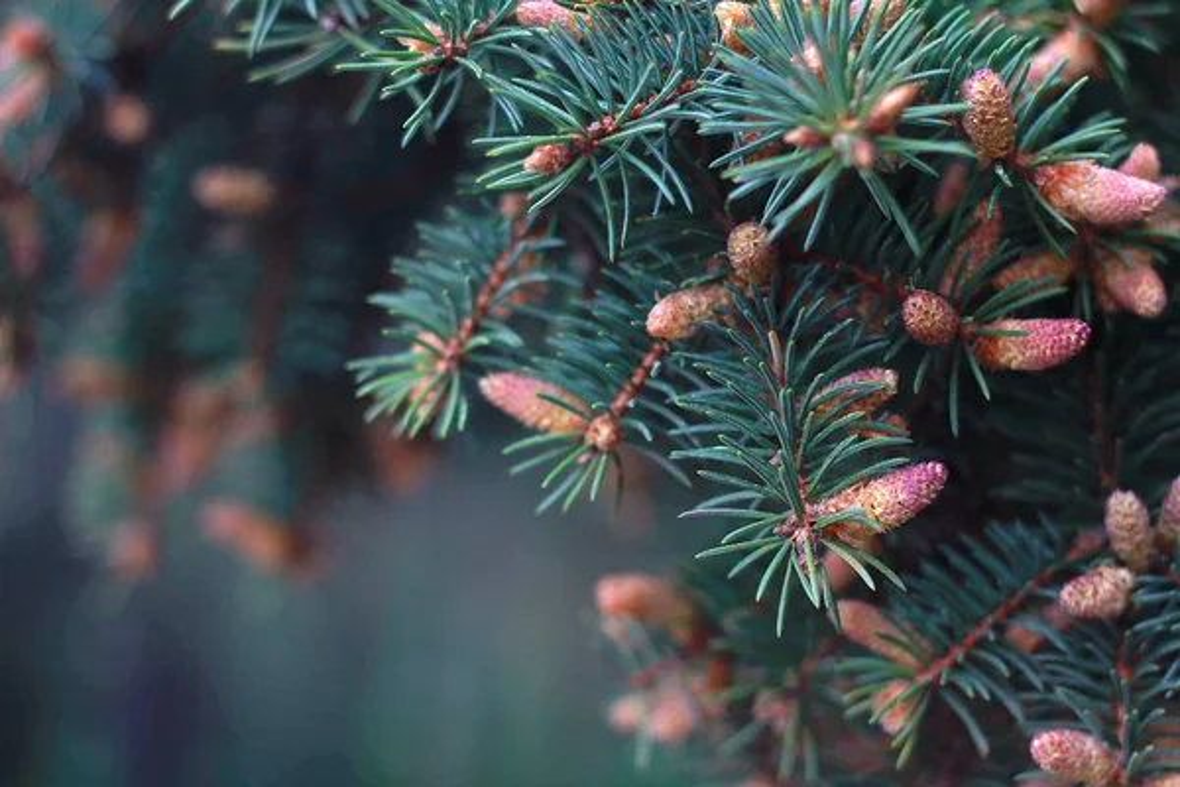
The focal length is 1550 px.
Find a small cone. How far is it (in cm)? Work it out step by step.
Position in the image: (1098, 193)
Edge pixels: (1033, 181), (1163, 203)
Size in pixels = sqrt((1163 - 1033)**2 + (203 - 181)**2) = 132 px
Real size ~ 2.6 cm
Depth = focal length * real size / size in pixels = 1550 * 2.6 / 132 = 30.5 cm
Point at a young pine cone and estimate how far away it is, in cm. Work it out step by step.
Position in the image: (884, 502)
Edge pixels: (825, 530), (944, 473)
Size in pixels = sqrt((944 - 825)**2 + (530 - 473)**2) = 132 px
Real size ~ 2.5 cm
Depth = focal length * real size / size in pixels = 1550 * 2.5 / 132 = 29.4 cm
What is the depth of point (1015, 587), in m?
0.33
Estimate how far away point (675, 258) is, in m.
0.34
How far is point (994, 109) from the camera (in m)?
0.30
